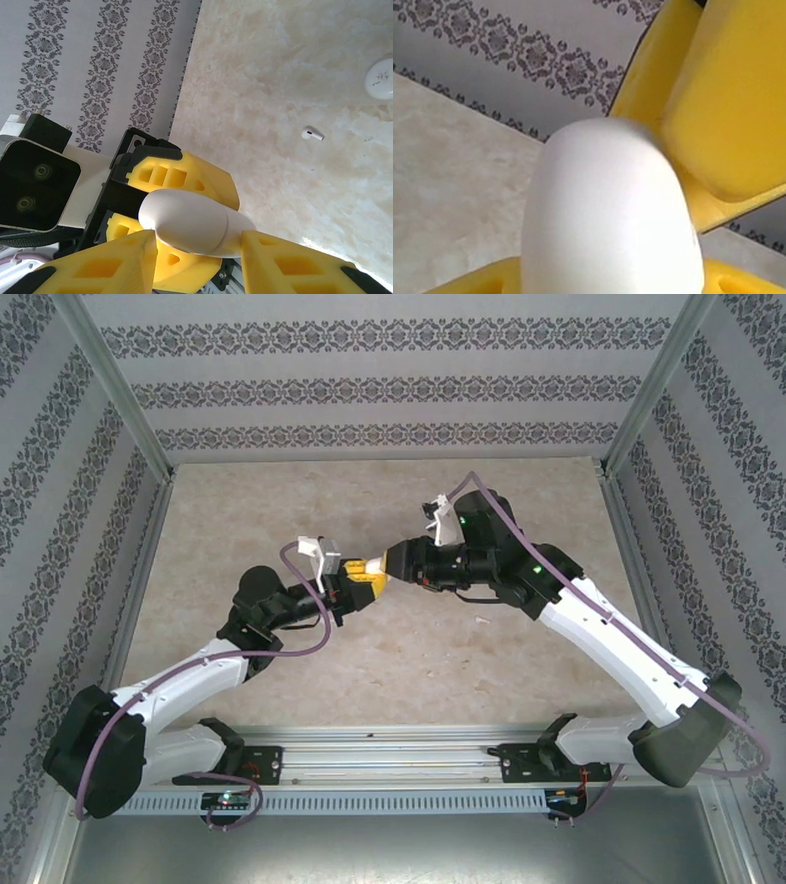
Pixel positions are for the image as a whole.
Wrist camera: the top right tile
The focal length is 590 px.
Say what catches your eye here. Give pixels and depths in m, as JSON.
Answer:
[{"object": "charging case", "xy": [612, 262], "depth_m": 0.062}]

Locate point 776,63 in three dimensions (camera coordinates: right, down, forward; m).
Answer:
(0.023, -0.011, 0.072)

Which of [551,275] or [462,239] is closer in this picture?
[551,275]

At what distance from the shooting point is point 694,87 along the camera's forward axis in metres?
0.077

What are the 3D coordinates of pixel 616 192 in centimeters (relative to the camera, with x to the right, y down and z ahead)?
(0.3, 0.5, 6.6)

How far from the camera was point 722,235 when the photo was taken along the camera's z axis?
679 mm

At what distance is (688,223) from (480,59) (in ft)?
2.518

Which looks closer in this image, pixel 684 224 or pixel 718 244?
pixel 684 224

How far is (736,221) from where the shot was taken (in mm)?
768

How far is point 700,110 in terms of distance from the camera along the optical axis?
7.7 centimetres

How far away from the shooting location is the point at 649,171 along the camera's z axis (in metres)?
0.070

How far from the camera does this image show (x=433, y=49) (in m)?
0.828

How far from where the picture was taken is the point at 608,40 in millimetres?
739

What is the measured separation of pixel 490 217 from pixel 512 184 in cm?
6.7

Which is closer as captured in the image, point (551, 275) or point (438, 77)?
point (551, 275)

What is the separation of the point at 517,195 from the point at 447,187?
7.2 cm

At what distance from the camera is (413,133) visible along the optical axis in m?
0.662
